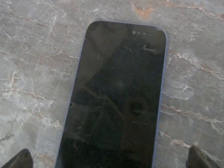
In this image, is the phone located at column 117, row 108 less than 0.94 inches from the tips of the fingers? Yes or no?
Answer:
no
